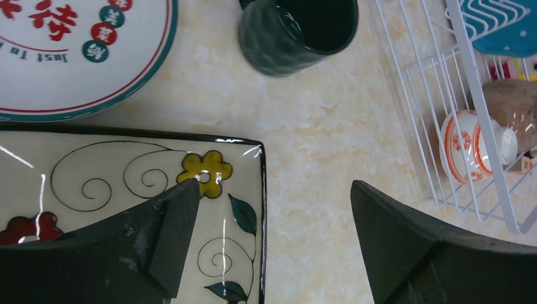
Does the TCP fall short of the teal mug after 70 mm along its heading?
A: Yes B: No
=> A: Yes
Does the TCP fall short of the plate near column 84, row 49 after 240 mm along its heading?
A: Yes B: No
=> B: No
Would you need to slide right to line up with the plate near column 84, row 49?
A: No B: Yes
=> A: No
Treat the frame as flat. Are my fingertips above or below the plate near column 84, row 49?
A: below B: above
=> A: below
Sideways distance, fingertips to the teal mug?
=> 9 mm to the right
